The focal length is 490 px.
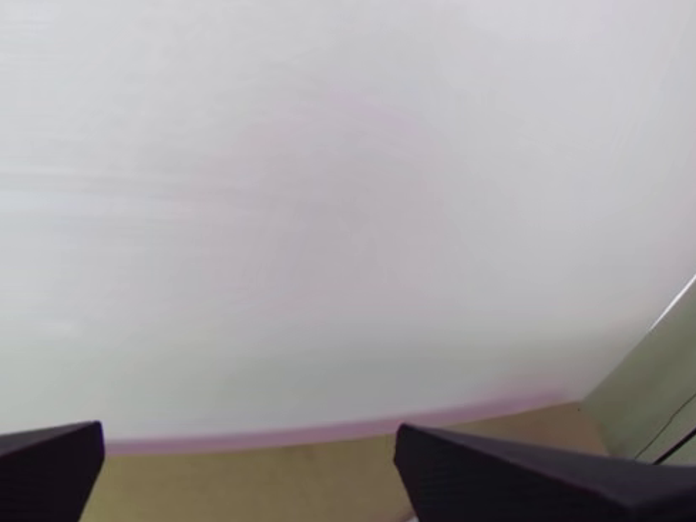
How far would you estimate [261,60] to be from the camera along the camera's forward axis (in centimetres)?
24.0

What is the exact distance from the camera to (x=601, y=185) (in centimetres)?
45.4

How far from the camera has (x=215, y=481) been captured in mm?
429

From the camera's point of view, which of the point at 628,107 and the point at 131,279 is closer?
the point at 131,279

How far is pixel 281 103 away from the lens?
26.3 centimetres

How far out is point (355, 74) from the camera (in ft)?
0.885

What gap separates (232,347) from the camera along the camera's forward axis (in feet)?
1.269

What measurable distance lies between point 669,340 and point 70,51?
4.428 feet

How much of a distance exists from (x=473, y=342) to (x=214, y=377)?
0.304 metres

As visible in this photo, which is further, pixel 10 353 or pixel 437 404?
pixel 437 404

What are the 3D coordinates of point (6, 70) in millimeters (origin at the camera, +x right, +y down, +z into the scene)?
(-154, -97, 179)

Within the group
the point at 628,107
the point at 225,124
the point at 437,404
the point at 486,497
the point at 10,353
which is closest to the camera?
the point at 486,497

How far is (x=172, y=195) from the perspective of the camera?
0.892ft

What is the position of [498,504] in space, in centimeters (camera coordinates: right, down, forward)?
(2.6, 3.8, 6.9)

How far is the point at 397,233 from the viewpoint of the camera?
37.6 centimetres

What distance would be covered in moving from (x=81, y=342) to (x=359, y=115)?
0.247 m

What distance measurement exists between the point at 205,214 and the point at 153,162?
0.167ft

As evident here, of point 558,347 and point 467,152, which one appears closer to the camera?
point 467,152

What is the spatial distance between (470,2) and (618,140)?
9.55 inches

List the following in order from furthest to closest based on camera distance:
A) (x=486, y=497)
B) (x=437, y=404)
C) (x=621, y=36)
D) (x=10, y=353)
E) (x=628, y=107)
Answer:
(x=437, y=404)
(x=628, y=107)
(x=621, y=36)
(x=10, y=353)
(x=486, y=497)

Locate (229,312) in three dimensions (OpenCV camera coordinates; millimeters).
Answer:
(-88, 38, 359)

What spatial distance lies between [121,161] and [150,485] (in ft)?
1.016

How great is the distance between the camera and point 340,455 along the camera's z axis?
0.524m
